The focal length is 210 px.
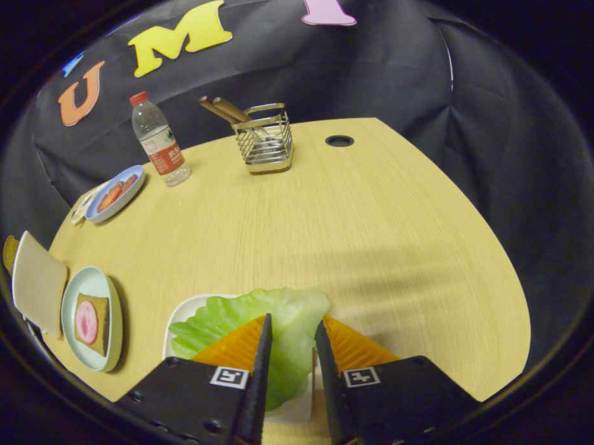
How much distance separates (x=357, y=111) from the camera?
1.889 feet

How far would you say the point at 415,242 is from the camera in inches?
7.67

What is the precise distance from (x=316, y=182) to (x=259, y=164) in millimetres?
99

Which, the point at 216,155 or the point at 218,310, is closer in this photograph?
the point at 218,310

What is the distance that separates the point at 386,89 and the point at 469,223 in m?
0.596

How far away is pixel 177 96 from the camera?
1.483 feet

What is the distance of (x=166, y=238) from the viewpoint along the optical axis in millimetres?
254

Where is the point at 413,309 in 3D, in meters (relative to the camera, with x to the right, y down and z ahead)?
(0.101, 0.086, 0.142)

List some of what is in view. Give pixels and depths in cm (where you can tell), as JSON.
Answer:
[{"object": "wooden table", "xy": [361, 217], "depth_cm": 23.3}, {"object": "pink round slice", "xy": [86, 322]}, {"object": "cream toaster", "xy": [37, 284]}, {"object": "white tray", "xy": [180, 316], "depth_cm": 15.8}, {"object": "water bottle", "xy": [159, 143]}, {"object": "light green plate", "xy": [72, 294]}]

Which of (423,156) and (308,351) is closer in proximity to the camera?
(308,351)

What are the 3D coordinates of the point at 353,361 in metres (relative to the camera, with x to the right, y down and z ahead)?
(0.028, 0.078, 0.076)

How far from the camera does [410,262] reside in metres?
0.178

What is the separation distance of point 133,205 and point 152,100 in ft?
1.504

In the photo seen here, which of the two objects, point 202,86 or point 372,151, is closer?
point 372,151

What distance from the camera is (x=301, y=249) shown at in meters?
0.212

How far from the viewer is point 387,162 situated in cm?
31.4

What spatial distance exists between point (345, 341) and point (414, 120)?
787 millimetres

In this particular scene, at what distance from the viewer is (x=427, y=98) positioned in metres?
0.475
